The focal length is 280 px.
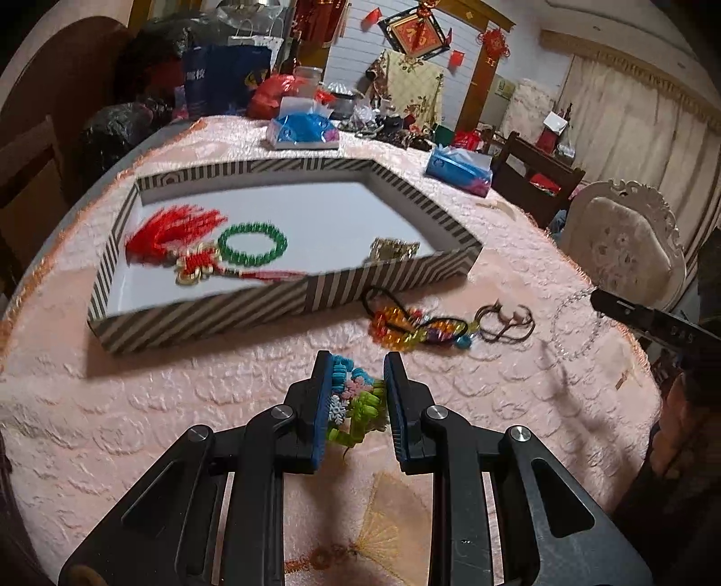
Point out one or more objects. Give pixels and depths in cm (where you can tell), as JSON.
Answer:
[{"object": "multicolour bead string", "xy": [415, 325]}, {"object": "brown cord bracelet", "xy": [505, 320]}, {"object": "green bead bracelet", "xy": [253, 244]}, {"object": "red tassel knot", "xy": [180, 235], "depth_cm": 22.3}, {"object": "striped tray", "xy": [225, 311], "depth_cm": 15.5}]

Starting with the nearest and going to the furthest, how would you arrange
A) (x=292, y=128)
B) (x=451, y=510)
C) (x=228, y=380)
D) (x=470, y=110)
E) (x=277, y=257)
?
(x=451, y=510)
(x=228, y=380)
(x=277, y=257)
(x=292, y=128)
(x=470, y=110)

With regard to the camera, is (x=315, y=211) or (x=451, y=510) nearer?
(x=451, y=510)

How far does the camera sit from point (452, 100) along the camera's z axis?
2608 mm

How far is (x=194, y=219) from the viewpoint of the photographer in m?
0.243

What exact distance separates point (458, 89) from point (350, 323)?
3.641m

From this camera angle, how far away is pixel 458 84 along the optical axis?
8.061 feet

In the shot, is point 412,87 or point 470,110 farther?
point 470,110

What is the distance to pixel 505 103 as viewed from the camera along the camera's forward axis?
274.8 cm

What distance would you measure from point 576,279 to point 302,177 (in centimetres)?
45.8

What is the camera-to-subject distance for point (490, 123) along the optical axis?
2934 mm

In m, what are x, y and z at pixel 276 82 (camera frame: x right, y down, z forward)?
(-0.230, -0.608, 0.598)

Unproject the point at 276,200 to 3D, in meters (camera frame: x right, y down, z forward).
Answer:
(-0.094, -0.111, 0.302)

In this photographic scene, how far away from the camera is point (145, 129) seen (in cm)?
58.9

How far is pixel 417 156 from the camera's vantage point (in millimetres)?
627

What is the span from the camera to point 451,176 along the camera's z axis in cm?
49.1

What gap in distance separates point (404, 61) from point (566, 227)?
258.6 cm
